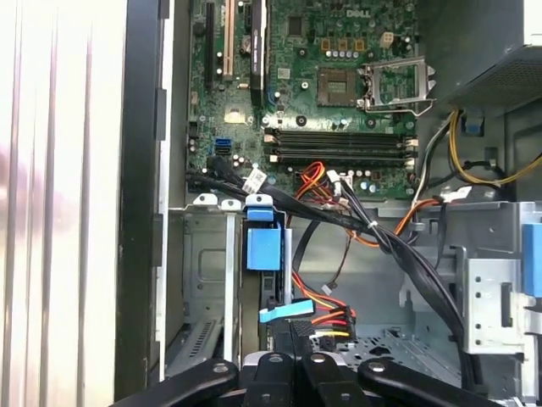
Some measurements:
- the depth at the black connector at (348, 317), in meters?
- 0.239 meters.
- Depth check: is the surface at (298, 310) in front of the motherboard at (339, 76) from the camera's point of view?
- Yep.
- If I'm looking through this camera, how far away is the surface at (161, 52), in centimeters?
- 20.4 centimeters.
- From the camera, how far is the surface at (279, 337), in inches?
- 6.2 inches.
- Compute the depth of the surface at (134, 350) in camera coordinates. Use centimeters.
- 19.4 centimeters.
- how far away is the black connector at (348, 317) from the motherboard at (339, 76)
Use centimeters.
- 25.2 centimeters.
